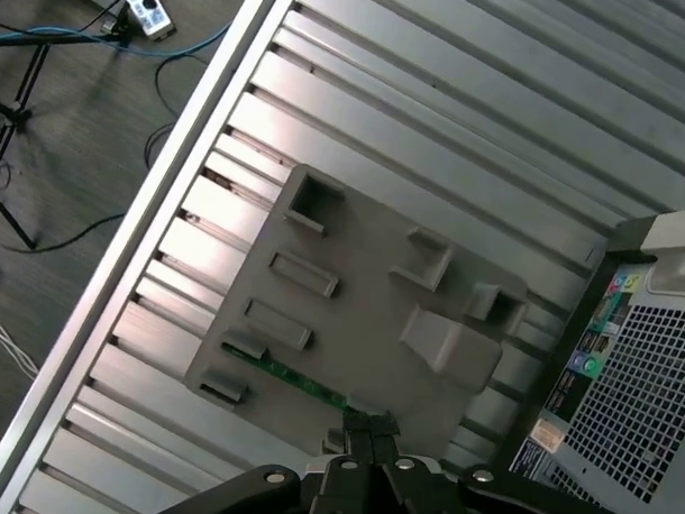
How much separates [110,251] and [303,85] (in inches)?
8.30

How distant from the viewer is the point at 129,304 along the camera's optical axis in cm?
36.5

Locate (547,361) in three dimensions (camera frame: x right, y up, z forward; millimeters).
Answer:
(165, -84, 355)

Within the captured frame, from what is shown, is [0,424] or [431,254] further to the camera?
[0,424]

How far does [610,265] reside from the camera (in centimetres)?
35.5

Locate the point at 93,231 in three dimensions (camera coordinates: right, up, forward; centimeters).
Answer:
(-66.2, 6.7, 117.4)

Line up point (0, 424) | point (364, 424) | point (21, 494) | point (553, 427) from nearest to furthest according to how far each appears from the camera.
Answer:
point (364, 424) < point (553, 427) < point (21, 494) < point (0, 424)

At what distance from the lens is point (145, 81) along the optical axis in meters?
1.181

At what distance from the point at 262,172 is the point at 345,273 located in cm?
10.9

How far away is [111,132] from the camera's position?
3.861ft

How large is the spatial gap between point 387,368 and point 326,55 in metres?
0.265

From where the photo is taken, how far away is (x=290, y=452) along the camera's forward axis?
1.194 feet

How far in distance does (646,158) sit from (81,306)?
0.490 metres

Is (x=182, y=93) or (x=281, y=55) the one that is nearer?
(x=281, y=55)

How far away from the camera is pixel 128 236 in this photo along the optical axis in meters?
0.364

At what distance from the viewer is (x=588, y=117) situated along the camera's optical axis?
37.9 centimetres

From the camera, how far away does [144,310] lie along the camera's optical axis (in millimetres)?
366

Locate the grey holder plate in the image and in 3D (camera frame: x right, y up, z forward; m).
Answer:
[366,285], at (0.019, -0.023, 0.361)
